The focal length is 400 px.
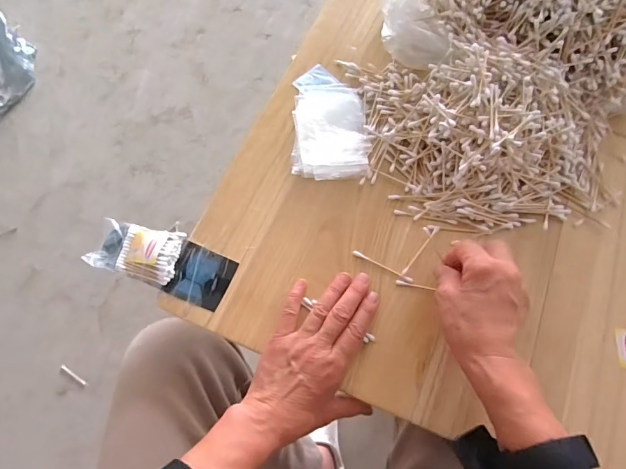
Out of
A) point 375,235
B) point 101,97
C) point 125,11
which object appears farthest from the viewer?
point 125,11

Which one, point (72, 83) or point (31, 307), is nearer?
point (31, 307)

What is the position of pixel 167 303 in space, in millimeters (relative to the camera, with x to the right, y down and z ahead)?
(-157, 74, 430)

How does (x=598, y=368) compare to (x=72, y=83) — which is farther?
(x=72, y=83)

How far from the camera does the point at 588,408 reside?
1.265ft

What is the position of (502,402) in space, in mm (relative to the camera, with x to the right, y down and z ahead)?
(141, 124, 294)

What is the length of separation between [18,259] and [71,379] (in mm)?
331

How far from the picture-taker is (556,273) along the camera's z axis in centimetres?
43.6

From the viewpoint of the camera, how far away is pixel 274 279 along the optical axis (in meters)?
0.441

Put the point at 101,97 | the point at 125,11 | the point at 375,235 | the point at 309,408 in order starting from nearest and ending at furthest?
the point at 309,408 < the point at 375,235 < the point at 101,97 < the point at 125,11

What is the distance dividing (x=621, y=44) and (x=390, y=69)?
0.878 ft

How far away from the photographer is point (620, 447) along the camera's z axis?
37.4 centimetres

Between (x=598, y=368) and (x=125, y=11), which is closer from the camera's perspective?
(x=598, y=368)

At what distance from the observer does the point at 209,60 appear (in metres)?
1.227

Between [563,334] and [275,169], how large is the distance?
0.366 m

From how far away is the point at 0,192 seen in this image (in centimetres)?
103.3

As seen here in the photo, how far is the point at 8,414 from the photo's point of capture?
0.875 metres

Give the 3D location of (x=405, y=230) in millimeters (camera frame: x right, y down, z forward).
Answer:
(107, -4, 459)

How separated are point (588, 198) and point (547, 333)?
17.3 centimetres

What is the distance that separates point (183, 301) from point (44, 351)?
0.713 m

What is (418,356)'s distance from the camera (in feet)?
1.333

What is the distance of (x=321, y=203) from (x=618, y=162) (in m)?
0.360

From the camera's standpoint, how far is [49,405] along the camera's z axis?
876mm
